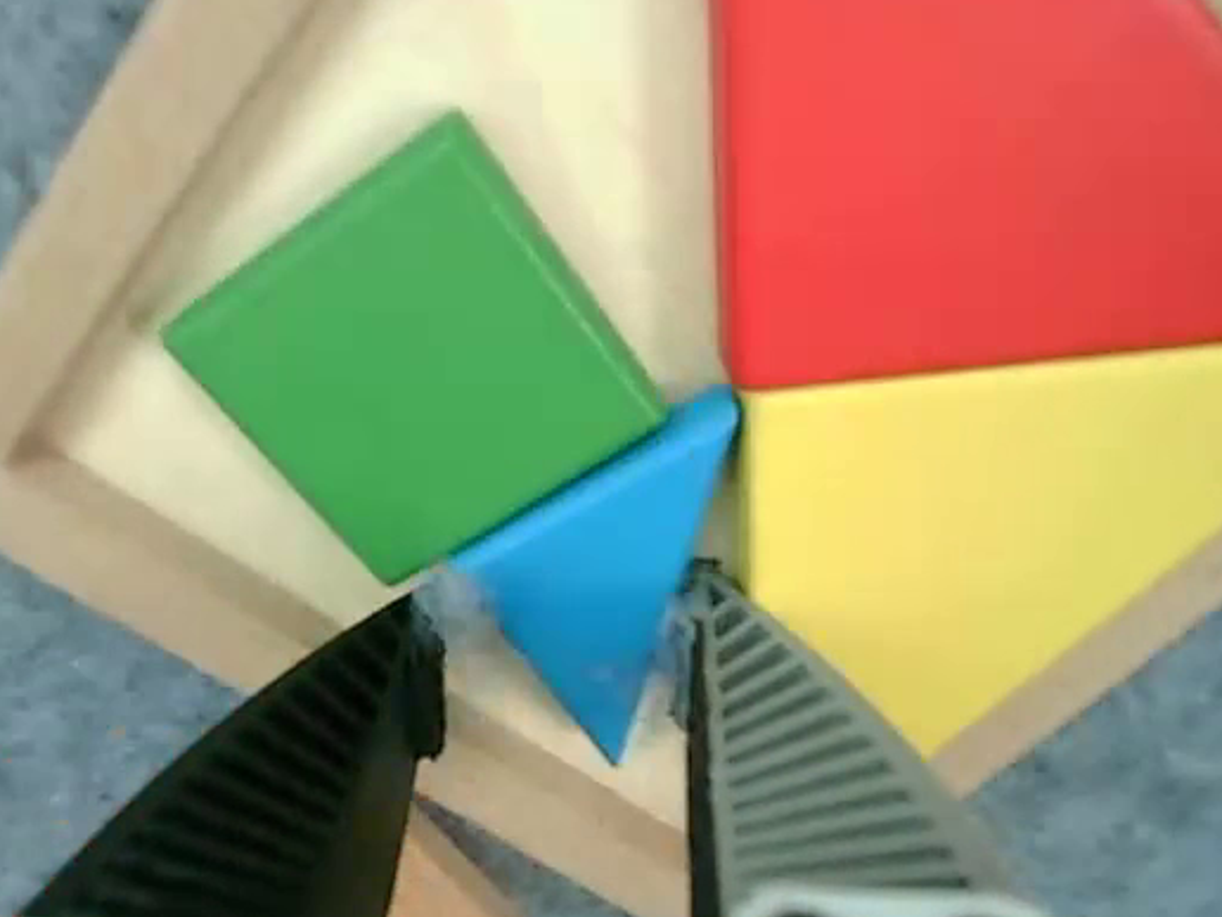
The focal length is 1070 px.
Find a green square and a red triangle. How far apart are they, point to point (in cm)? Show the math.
Green square: pixel (417, 358), depth: about 10.3 cm
Red triangle: pixel (991, 126), depth: about 9.2 cm
Difference in the image plane: about 5.3 cm
Depth difference = 10.3 - 9.2 = 1.1 cm
Total distance = sqrt(difference in the image plane^2 + depth difference^2) = sqrt(5.3^2 + 1.1^2) = 5.4 cm
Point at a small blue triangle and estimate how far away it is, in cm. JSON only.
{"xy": [581, 572], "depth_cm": 11.3}
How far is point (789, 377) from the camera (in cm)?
10.2
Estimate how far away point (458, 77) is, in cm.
9.7
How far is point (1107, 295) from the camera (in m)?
0.098
